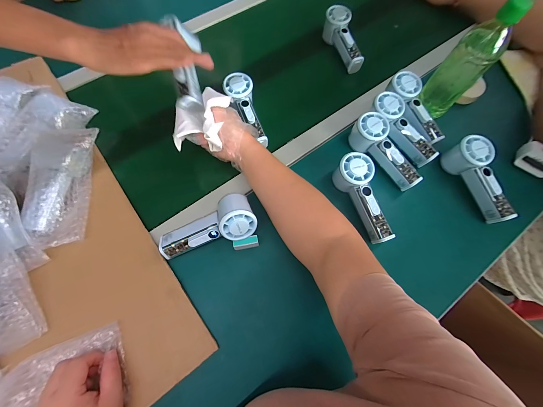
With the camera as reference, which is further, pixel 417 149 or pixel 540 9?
pixel 540 9

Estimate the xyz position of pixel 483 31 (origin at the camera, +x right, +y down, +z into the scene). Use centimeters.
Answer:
(32.0, -26.0, 36.6)

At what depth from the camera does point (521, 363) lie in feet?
2.33

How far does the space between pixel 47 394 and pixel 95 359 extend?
0.05 m

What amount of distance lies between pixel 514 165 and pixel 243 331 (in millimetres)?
607

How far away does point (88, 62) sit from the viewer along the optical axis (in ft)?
1.12

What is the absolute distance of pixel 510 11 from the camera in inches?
12.84

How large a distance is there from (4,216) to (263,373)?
1.486 ft

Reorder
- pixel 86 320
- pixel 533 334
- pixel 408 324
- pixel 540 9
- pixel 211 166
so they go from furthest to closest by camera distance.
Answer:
pixel 533 334
pixel 540 9
pixel 211 166
pixel 86 320
pixel 408 324

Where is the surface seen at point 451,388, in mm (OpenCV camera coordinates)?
(132, 136, 178)

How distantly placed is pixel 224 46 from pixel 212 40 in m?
0.06

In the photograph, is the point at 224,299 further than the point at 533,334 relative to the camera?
No

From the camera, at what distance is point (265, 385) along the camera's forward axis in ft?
1.15

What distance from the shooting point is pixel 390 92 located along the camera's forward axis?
0.46 m

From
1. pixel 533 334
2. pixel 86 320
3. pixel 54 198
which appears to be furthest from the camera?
pixel 533 334

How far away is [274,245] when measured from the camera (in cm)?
40.4

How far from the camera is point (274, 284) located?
397mm

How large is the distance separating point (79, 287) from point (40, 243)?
0.09 metres

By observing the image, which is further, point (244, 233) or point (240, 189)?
point (240, 189)

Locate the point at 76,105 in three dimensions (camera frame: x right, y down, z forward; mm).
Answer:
(-364, -183, 452)

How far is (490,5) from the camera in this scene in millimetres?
510

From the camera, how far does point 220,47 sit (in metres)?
1.07

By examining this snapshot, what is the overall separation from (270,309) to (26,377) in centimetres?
32.9
